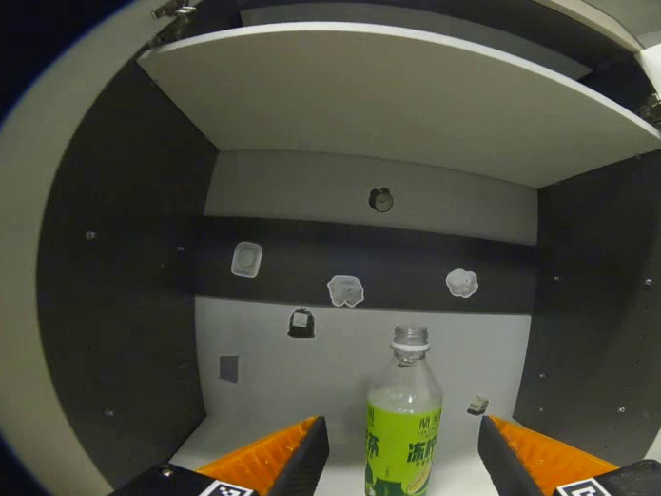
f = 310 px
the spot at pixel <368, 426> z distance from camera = 8 inches
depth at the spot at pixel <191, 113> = 11 inches
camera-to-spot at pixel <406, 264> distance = 15 inches
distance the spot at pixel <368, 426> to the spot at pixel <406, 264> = 9 inches
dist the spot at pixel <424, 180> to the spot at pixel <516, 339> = 12 inches
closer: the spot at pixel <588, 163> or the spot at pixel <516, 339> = the spot at pixel <588, 163>
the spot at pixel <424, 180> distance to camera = 16 inches
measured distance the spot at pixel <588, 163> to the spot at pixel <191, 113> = 19 inches
